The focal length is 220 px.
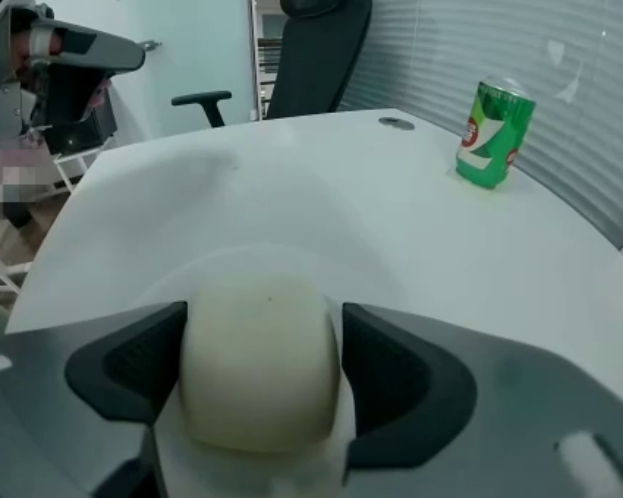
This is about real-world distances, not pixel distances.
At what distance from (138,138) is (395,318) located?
76.81 inches

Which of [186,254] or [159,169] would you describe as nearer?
[186,254]

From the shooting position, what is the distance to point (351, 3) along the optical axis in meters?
0.310

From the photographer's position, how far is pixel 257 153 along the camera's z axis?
24.5 centimetres

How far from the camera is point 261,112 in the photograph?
5.229 ft

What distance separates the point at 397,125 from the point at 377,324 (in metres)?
0.395

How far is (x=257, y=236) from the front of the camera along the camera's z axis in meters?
0.157

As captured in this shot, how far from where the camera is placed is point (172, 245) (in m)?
0.142

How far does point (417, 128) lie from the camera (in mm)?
352

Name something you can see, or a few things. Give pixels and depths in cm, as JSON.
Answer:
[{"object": "bun", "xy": [257, 356], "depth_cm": 7.1}]

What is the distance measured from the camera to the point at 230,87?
1.325 m

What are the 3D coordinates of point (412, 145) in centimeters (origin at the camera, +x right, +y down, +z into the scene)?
(15.3, -14.3, 29.4)

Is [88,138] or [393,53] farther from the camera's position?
[88,138]

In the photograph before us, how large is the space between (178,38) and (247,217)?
1.740 metres

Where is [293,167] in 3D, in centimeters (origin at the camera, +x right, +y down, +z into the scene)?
(-1.7, -8.7, 22.6)

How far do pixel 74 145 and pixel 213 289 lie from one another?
64.21 inches

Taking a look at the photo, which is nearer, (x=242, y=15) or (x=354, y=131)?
(x=354, y=131)

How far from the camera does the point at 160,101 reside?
111.9cm
